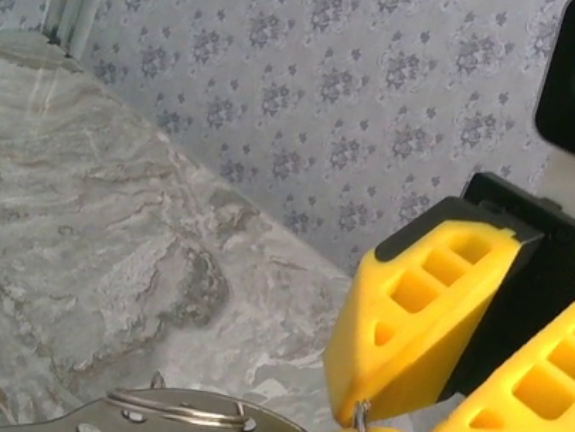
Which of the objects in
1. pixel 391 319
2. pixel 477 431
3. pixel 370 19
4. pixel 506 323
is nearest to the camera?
pixel 477 431

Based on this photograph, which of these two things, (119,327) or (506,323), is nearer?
(506,323)

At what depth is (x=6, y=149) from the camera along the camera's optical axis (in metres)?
0.57

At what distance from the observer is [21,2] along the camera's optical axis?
759mm

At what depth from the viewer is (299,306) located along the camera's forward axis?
0.61 metres

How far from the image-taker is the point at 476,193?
16.6cm

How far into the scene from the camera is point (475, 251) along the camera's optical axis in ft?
0.47

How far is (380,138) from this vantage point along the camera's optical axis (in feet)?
2.33

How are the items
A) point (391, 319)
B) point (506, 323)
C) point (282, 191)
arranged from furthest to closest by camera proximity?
point (282, 191) → point (506, 323) → point (391, 319)

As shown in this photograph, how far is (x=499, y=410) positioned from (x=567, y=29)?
9.7 cm

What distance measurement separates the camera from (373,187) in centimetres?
73.2

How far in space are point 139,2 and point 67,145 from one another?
0.878 feet

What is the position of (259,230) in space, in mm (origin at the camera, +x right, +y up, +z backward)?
(-32, -18, -680)

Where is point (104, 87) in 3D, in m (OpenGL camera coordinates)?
(-0.231, 0.163, -0.750)

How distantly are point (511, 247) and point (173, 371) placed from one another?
0.38 meters

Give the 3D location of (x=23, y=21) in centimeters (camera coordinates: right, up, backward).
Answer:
(-34.1, 25.1, -78.2)

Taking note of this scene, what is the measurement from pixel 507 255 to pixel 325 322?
19.09 inches

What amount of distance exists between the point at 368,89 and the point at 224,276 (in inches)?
11.68

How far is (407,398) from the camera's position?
5.23 inches

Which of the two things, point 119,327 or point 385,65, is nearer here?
point 119,327

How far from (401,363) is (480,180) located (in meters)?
0.07

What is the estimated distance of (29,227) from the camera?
20.05 inches
